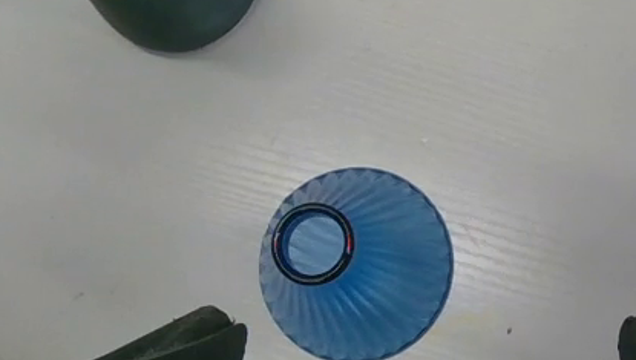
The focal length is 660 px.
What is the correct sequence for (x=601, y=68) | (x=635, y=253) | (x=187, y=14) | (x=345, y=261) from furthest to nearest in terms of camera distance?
(x=187, y=14) → (x=601, y=68) → (x=635, y=253) → (x=345, y=261)

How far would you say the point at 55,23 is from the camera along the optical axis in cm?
39.5

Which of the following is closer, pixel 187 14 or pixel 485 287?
pixel 485 287

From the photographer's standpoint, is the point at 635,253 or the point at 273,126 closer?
the point at 635,253

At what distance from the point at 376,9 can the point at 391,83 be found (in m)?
0.041

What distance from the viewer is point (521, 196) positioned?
12.14 inches

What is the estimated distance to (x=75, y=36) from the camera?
390 millimetres

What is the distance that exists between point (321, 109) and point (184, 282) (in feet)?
0.362

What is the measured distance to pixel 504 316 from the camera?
0.979 feet

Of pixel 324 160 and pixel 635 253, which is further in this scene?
pixel 324 160

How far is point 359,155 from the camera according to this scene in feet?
1.096

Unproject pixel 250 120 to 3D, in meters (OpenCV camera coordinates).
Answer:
(-0.032, -0.030, 0.353)

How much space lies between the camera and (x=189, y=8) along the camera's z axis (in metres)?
0.341

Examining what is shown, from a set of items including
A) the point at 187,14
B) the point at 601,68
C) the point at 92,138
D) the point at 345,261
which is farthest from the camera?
the point at 92,138

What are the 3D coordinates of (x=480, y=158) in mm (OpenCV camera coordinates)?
(80, -11, 318)

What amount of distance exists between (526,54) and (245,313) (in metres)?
0.189

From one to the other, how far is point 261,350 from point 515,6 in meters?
0.212

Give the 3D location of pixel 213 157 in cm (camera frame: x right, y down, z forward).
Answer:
(-5.1, -1.1, 35.4)

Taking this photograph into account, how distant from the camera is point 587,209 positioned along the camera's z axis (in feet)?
0.980

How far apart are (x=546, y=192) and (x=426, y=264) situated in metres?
0.067

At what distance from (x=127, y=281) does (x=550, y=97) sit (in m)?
0.230

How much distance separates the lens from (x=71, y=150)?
1.232 ft

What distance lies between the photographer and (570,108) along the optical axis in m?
0.312
